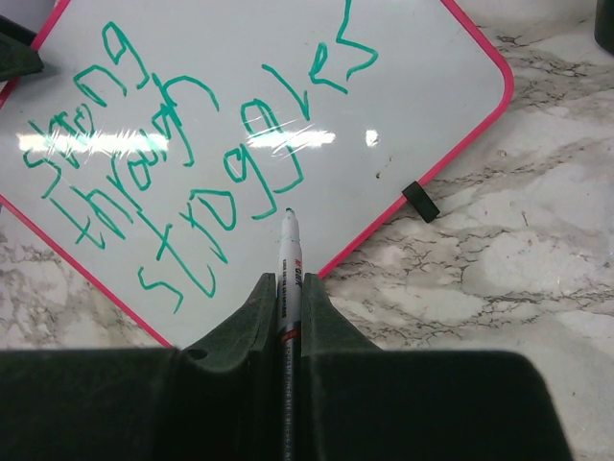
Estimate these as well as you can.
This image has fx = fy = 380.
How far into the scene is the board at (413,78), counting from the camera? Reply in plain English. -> About 10.2 in.
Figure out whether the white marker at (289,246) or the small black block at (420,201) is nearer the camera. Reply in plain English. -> The white marker, it seems.
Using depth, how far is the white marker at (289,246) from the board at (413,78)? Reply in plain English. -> They're about 6.7 in apart.
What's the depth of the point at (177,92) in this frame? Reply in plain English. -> The camera is 10.9 in from the point at (177,92).
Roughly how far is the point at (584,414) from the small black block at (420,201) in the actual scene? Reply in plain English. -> Somewhere around 6.8 in.
